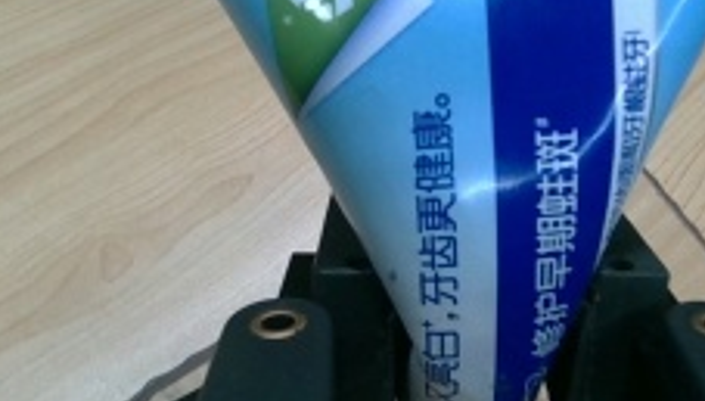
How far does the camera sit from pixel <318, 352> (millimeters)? 69 mm.
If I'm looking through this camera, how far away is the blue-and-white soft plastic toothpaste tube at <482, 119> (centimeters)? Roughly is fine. 6 cm.
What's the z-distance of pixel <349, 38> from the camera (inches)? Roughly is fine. 2 in.
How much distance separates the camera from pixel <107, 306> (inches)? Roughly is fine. 9 in.
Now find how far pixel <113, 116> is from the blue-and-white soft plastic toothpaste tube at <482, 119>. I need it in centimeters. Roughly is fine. 24 cm.
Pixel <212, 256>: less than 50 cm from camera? Yep.
